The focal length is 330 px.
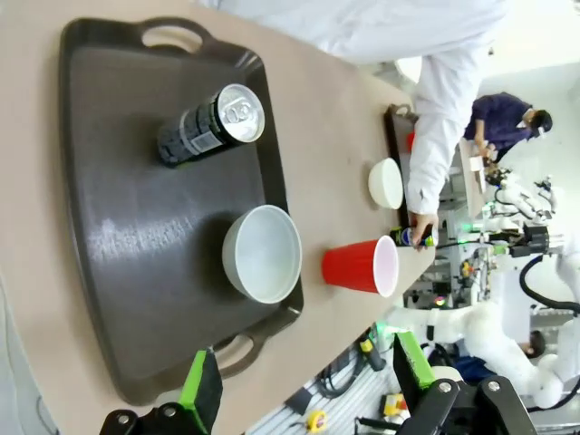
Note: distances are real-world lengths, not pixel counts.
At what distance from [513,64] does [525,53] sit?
23.3 centimetres

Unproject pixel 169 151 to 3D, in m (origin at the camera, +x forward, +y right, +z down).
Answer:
(0.326, -0.120, -0.076)

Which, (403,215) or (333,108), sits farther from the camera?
(403,215)

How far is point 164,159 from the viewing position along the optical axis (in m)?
0.340

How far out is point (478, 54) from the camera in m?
0.552

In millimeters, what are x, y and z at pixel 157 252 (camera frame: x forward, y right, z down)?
(337, -136, 30)

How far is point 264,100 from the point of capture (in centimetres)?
43.3

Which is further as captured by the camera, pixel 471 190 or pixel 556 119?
pixel 556 119

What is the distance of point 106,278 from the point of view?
288mm

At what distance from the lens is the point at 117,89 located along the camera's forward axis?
0.299 m

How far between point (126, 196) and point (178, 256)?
0.091 m

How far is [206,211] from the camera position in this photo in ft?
1.284

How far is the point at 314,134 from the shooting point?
1.912ft

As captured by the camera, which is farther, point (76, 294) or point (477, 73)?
point (477, 73)

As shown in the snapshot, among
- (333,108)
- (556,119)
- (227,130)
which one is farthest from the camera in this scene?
(556,119)

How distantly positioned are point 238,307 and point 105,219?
206 millimetres

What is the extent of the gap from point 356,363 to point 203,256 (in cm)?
75.5

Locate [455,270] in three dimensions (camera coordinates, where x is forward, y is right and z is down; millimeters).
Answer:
(2709, 1576, 419)

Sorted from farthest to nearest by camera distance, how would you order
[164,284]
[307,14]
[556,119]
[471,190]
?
[556,119] > [471,190] > [307,14] > [164,284]

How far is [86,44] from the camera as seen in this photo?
0.862 ft

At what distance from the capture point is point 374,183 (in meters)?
0.698

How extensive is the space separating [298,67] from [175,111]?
1.017 feet

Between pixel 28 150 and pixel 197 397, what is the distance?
0.853 feet
